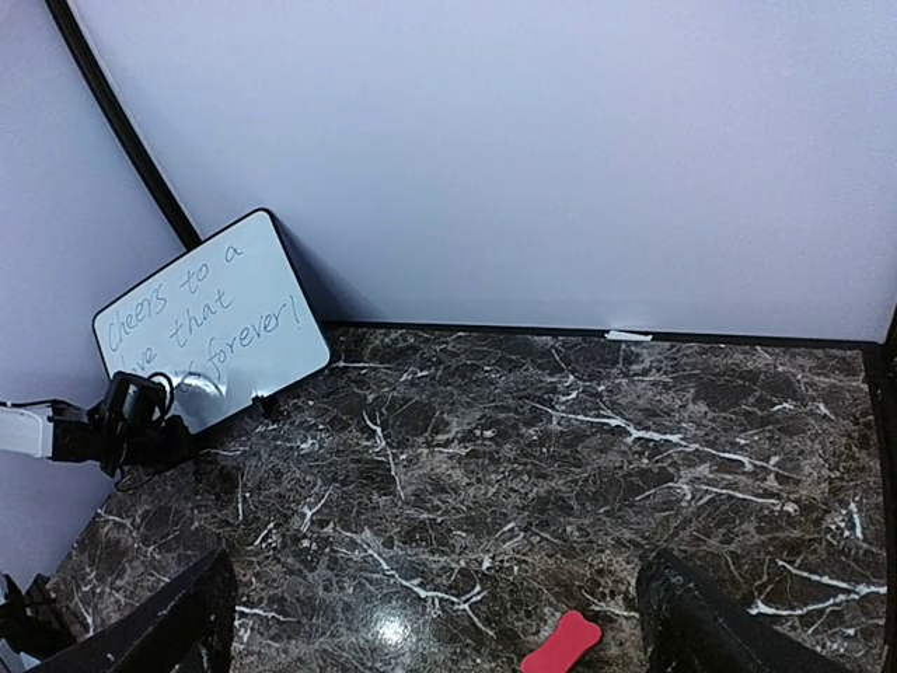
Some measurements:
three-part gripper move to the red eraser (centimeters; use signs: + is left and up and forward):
(-11, -28, +13)
